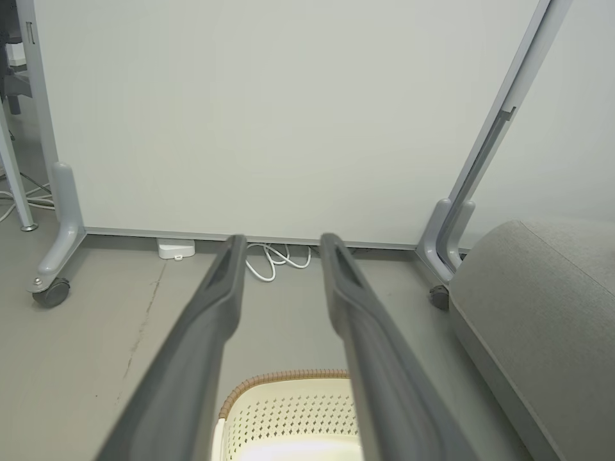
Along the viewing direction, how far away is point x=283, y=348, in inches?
26.3 inches.
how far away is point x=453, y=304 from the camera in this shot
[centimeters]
71.4 centimeters.
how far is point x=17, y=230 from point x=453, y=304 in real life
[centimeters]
113.4 centimeters.
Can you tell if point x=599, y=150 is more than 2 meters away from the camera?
No.
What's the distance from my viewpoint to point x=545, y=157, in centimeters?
86.5 centimeters.
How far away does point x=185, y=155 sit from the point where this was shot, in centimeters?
69.1 centimeters.
